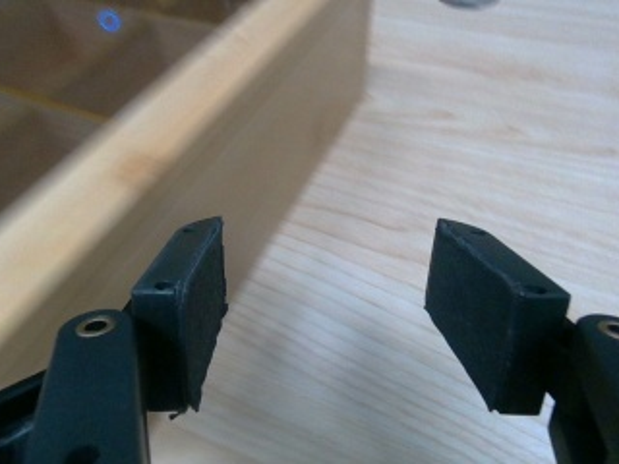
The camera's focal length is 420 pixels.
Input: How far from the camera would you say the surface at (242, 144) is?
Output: 14.3 centimeters from the camera.
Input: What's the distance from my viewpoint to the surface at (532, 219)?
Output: Close to 20.5 centimeters.
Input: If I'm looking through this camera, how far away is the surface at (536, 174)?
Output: Around 22.3 centimeters.
